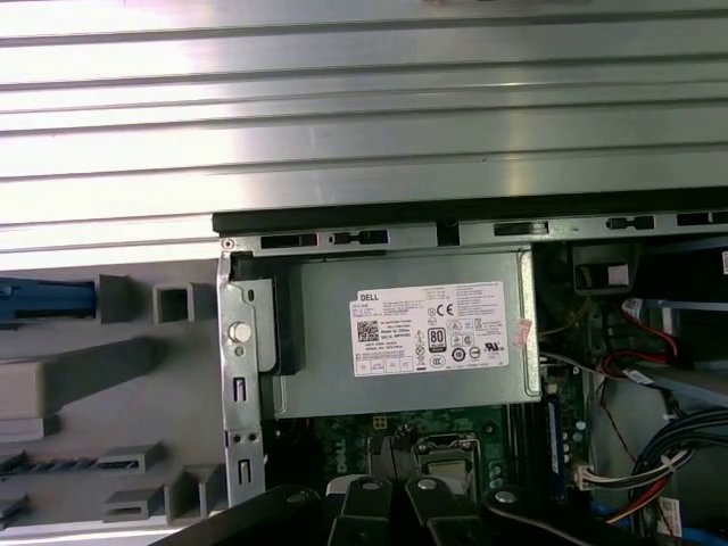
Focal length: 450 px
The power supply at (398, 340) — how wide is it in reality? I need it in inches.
3.0 in
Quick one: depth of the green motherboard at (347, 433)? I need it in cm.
36.0 cm
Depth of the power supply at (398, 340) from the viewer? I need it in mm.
224 mm
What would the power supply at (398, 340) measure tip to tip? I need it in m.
0.114 m
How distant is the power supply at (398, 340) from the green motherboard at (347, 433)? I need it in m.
0.168 m
